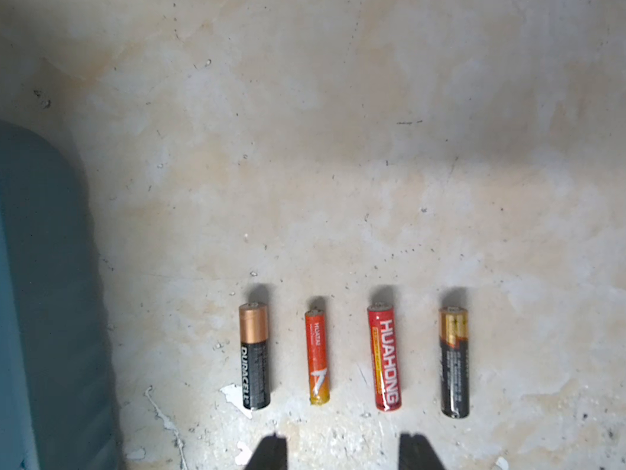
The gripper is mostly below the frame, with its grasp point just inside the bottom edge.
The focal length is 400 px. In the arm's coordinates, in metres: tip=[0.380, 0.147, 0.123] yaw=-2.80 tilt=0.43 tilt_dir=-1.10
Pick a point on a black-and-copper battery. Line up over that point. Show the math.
Black-and-copper battery: at (252, 312)
Spot straight below the gripper: (345, 332)
Offset right in the image ≈ -0.046 m
Offset up in the image ≈ 0.012 m
Image right, in the arm's axes = (cos(yaw), sin(yaw)) = (cos(-2.80), sin(-2.80)) = (-0.942, -0.335)
Image up, in the arm's axes = (-sin(yaw), cos(yaw)) = (0.335, -0.942)
Move = offset right × image right + offset up × image up = -0.046 × (-0.942, -0.335) + 0.012 × (0.335, -0.942) = (0.047, 0.004) m
New position = tip + move = (0.380, 0.147) + (0.047, 0.004) = (0.427, 0.151) m
Distance to move = √(0.047² + 0.004²) = 0.047 m
Lined up before the move (within 0.02 m)? 0.047 ≥ 0.02, so no
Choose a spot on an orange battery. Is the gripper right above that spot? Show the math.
Orange battery: at (315, 317)
Spot straight below the gripper: (345, 332)
Offset right in the image ≈ -0.015 m
Offset up in the image ≈ 0.009 m
Image right, in the arm's axes = (cos(yaw), sin(yaw)) = (cos(-2.80), sin(-2.80)) = (-0.942, -0.335)
Image up, in the arm's axes = (-sin(yaw), cos(yaw)) = (0.335, -0.942)
Move = offset right × image right + offset up × image up = -0.015 × (-0.942, -0.335) + 0.009 × (0.335, -0.942) = (0.017, -0.003) m
New position = tip + move = (0.380, 0.147) + (0.017, -0.003) = (0.397, 0.144) m
Distance to move = √(0.017² + (-0.003)²) = 0.017 m
Lined up (within 0.02 m)? 0.017 < 0.02, so yes
